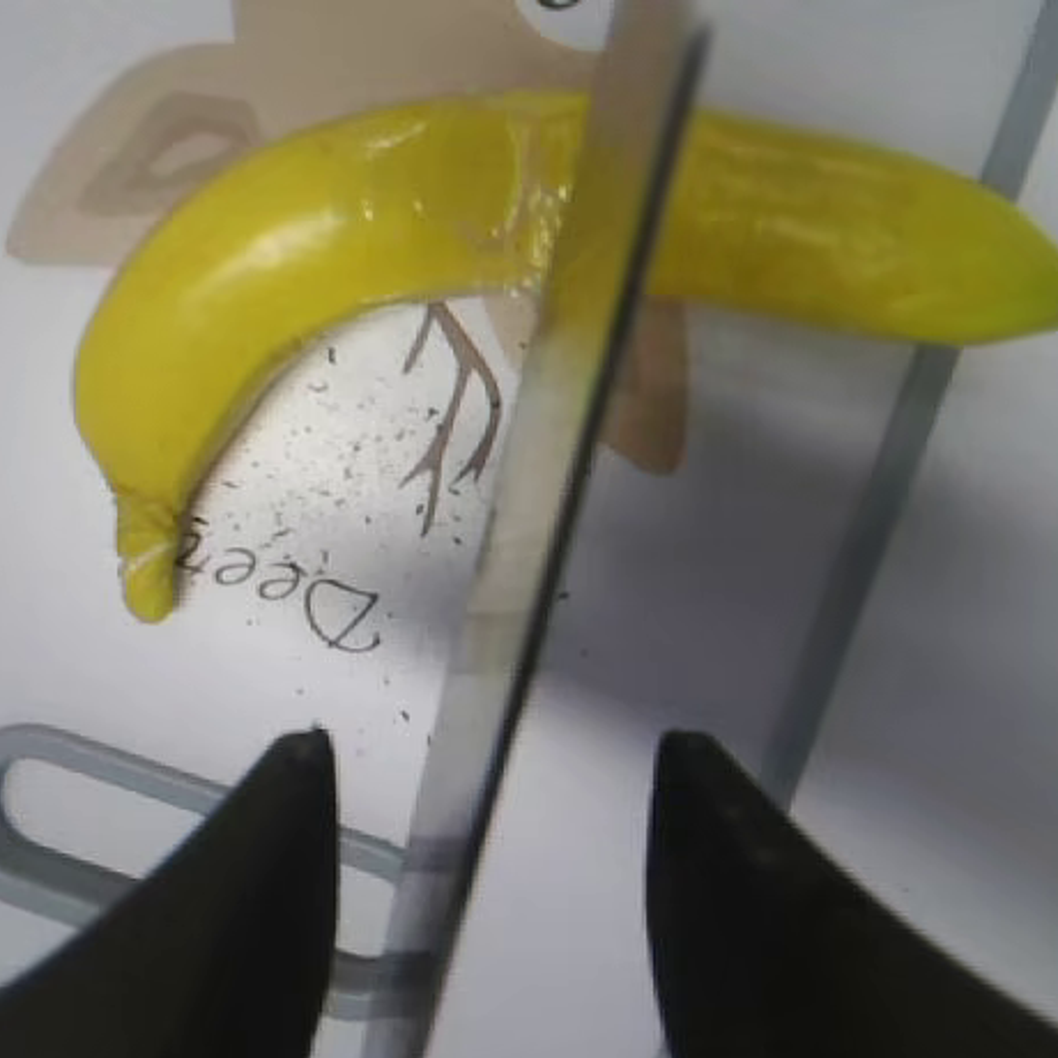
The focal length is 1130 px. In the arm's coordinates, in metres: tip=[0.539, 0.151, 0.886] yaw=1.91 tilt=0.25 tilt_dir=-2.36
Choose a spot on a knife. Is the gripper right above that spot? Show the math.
Knife: pixel (647, 70)
Spot straight below the gripper: (546, 603)
Error right in the image ≈ 0.017 m
Error up in the image ≈ 0.103 m
Image right, in the arm's axes = (cos(yaw), sin(yaw)) = (cos(1.91), sin(1.91)) = (-0.333, 0.943)
Image up, in the arm's axes = (-sin(yaw), cos(yaw)) = (-0.943, -0.333)
Move = error right × image right + error up × image up = 0.017 × (-0.333, 0.943) + 0.103 × (-0.943, -0.333) = (-0.103, -0.018) m
Goal = tip + move = (0.539, 0.151) + (-0.103, -0.018) = (0.436, 0.133) m
Length of the move = √((-0.103)² + (-0.018)²) = 0.105 m
Lined up (within 0.02 m)? 0.105 ≥ 0.02, so no
